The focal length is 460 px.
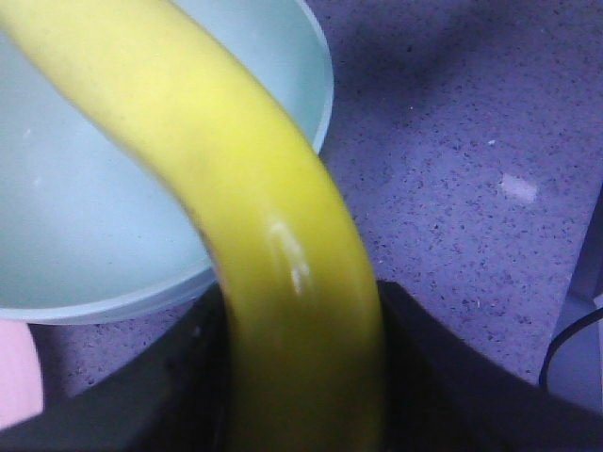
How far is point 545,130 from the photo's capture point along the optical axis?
11.91 inches

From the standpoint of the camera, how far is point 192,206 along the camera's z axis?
0.11 metres

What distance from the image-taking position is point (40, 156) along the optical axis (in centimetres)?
25.5

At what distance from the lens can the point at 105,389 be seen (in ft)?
0.22

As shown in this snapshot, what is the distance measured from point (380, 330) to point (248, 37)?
196 mm

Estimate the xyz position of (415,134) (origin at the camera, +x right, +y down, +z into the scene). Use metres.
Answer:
(0.073, -0.047, 0.300)

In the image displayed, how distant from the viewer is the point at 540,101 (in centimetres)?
31.4

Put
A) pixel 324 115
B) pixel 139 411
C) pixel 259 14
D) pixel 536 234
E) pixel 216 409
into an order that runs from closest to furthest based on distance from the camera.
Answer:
pixel 139 411 → pixel 216 409 → pixel 324 115 → pixel 259 14 → pixel 536 234

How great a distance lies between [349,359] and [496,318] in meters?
0.17

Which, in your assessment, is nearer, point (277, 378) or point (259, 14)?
point (277, 378)

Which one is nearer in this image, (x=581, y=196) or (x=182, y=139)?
(x=182, y=139)

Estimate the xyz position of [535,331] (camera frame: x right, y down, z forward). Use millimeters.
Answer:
(120, 64, 242)

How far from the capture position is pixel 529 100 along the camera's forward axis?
0.31m

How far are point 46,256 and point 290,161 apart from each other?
0.531 feet

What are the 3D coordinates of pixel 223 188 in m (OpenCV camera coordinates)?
(-0.018, -0.004, 0.109)

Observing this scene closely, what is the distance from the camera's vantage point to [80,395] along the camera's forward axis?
0.217ft

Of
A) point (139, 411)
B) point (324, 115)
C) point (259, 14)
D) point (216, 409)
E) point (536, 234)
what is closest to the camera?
point (139, 411)

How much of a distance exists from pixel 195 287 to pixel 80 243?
0.342 ft

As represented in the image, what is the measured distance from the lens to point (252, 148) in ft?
0.36

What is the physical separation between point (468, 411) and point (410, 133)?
25.4 centimetres

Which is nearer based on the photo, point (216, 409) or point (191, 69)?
point (216, 409)

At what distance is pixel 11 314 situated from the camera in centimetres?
15.1

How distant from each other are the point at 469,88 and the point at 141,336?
0.26 meters
